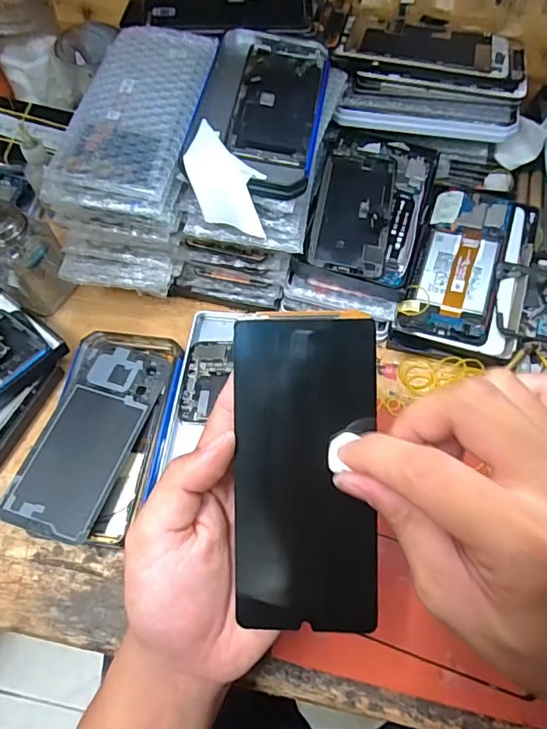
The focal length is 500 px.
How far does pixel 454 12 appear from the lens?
46.3cm

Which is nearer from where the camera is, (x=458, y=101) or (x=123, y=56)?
(x=123, y=56)

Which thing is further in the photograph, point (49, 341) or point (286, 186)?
point (49, 341)

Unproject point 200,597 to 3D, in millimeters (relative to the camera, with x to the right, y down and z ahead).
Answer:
(-33, 107, 228)

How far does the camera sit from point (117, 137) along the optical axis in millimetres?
358

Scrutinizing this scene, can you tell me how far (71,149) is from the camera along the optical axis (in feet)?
1.16

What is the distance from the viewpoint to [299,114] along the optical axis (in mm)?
396

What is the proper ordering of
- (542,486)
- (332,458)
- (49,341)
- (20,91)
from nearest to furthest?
1. (542,486)
2. (332,458)
3. (49,341)
4. (20,91)

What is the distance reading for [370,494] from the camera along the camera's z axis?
8.19 inches

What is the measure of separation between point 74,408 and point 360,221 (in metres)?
0.29

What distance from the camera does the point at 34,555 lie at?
0.37 metres

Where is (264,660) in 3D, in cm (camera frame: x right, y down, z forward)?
(-0.6, 20.2, 33.9)

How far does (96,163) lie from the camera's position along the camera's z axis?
1.145 feet

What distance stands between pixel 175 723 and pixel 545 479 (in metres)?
0.21

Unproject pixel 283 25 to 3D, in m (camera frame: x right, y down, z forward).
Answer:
(0.009, -0.296, 0.434)

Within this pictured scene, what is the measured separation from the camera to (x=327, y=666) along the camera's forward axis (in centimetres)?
33.7

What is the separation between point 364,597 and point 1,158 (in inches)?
20.39

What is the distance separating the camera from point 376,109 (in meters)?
0.46

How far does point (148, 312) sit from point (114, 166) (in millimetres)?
150

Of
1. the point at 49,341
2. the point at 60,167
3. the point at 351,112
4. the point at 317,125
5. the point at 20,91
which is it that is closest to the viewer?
the point at 60,167

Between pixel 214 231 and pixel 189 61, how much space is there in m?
0.15

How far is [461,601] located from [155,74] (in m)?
0.41

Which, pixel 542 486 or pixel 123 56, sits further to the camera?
pixel 123 56
